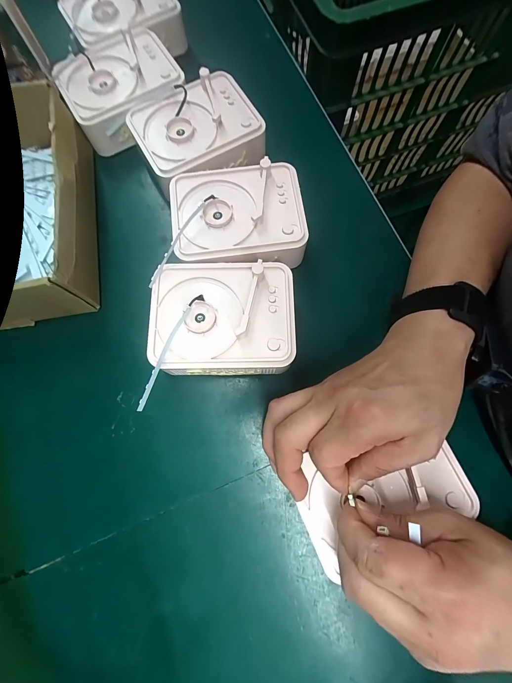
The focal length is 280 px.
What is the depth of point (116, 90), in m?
0.30
